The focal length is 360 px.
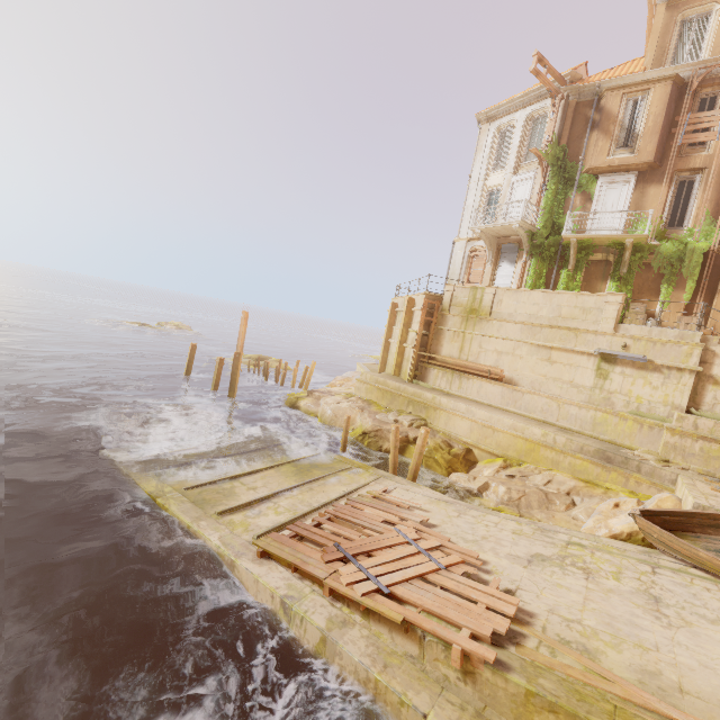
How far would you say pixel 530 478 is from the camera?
1282 centimetres

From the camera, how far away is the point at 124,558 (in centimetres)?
835

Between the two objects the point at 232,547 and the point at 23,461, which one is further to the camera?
the point at 23,461

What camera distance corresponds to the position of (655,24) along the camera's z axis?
1778cm

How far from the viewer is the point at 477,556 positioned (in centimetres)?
800

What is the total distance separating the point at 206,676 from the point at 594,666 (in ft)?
20.2

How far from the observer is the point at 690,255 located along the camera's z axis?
1658cm

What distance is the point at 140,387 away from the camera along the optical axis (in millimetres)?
23078

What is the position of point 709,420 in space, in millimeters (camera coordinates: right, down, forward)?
(11234, 1936, 11578)

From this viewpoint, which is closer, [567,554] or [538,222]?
[567,554]

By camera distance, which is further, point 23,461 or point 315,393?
point 315,393

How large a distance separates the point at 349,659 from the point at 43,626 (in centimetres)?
570

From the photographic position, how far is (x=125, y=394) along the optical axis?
2117cm

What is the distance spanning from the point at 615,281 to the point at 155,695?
2261 cm

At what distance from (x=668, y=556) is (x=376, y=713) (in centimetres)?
764

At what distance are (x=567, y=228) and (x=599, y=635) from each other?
18.7 metres

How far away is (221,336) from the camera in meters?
61.6

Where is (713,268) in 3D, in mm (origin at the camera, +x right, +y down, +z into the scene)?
(16262, -4214, 16547)

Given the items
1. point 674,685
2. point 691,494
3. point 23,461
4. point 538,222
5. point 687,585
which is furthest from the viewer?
point 538,222

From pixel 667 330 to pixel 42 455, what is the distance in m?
22.7

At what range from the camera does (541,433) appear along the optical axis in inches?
544

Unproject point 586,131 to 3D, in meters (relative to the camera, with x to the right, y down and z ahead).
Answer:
(12.39, -12.51, 19.67)

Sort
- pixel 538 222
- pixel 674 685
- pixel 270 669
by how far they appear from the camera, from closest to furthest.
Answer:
pixel 674 685
pixel 270 669
pixel 538 222
